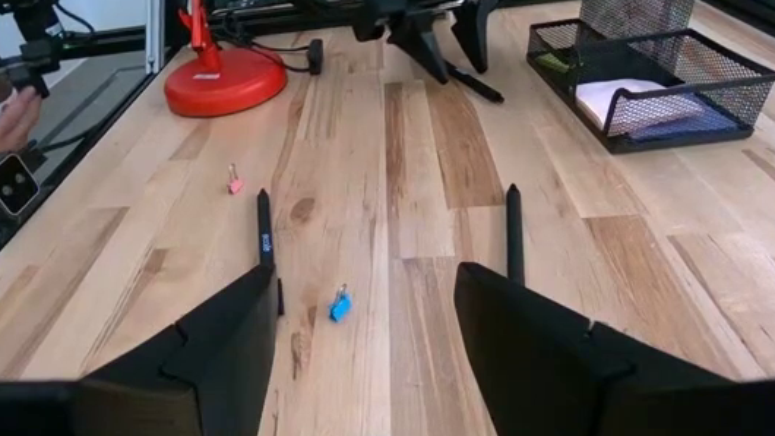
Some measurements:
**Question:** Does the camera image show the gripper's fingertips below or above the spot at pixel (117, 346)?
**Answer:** above

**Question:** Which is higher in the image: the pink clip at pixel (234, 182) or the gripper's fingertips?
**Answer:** the pink clip at pixel (234, 182)

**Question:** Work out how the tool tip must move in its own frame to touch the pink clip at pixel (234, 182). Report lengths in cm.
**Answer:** left 9.8, down 7.5 and forward 30.0

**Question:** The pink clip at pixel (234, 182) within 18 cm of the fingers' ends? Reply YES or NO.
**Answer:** NO

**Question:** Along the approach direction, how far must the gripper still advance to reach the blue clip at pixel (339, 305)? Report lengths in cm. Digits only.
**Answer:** 15.2

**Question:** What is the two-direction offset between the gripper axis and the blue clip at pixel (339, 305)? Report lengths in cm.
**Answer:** left 0.7 and down 10.5

